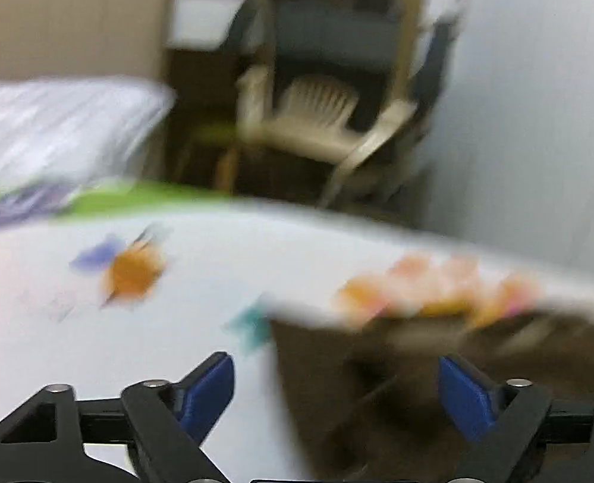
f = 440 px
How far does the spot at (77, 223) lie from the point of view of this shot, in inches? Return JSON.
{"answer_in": 12.3}

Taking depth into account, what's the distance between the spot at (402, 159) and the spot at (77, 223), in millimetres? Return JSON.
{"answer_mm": 941}

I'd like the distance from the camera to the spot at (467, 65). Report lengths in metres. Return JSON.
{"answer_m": 1.248}

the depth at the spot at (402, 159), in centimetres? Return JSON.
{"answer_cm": 112.0}

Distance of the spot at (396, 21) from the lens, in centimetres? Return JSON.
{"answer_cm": 102.0}

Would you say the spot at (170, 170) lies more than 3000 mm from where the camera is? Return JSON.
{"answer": false}

